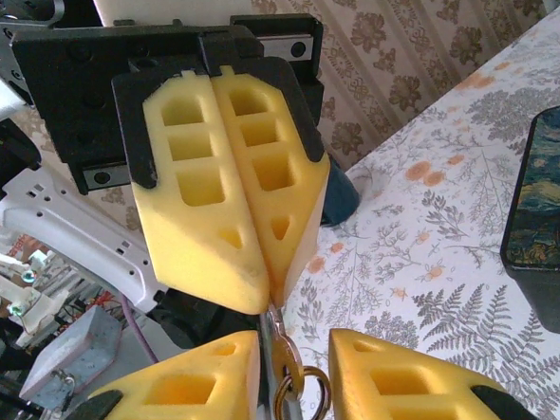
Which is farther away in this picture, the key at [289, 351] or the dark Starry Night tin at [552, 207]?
The dark Starry Night tin.
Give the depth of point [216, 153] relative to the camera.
9.5 cm.
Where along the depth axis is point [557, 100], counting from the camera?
44.7 cm.
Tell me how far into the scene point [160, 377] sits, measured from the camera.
6.9 cm.
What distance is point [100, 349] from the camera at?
72.7 cm.
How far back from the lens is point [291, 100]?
10.9 cm.
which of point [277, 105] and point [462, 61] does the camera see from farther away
Point [462, 61].
